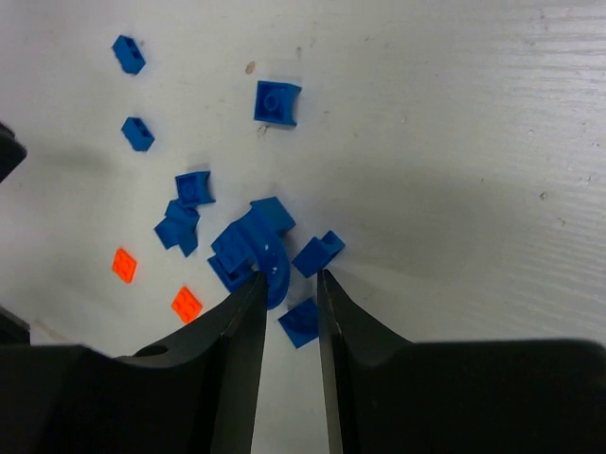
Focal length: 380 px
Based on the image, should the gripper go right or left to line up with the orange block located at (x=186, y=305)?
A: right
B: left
B: left
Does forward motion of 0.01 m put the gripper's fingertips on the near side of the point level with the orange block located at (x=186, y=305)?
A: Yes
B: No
A: Yes
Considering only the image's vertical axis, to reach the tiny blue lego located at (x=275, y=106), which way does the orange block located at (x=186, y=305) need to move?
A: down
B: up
B: up
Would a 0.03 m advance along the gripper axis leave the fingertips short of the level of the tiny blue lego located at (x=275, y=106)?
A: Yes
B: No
A: Yes
